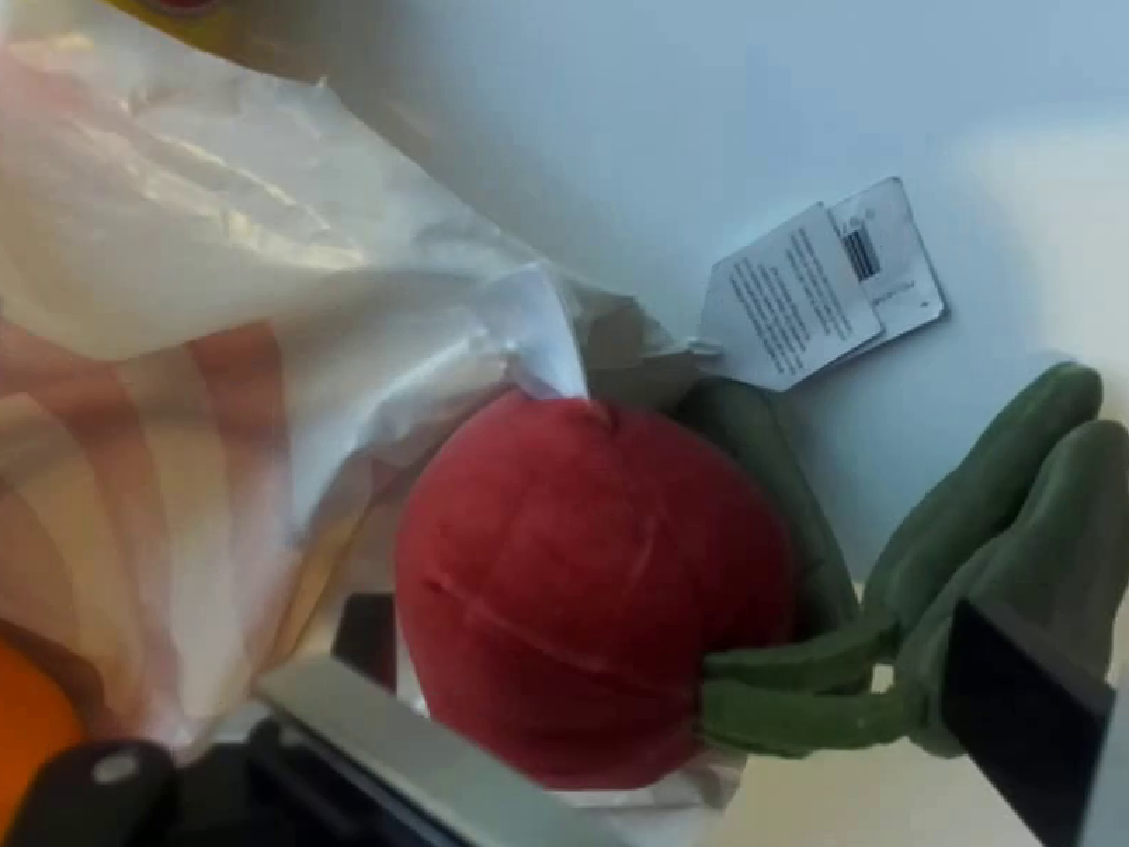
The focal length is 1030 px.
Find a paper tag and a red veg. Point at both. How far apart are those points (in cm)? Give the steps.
Paper tag: at (799, 299), depth: about 22.5 cm
Red veg: at (589, 566), depth: about 18.0 cm
Offset in the image plane: about 7.5 cm
Depth offset = 22.5 - 18.0 = 4.5 cm
Total distance = sqrt(offset in the image plane^2 + depth offset^2) = sqrt(7.5^2 + 4.5^2) = 8.7 cm
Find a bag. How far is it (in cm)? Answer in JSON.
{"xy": [69, 399], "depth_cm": 24.3}
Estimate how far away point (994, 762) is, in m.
0.15
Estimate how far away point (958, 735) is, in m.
0.16
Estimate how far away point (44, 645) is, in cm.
27.4
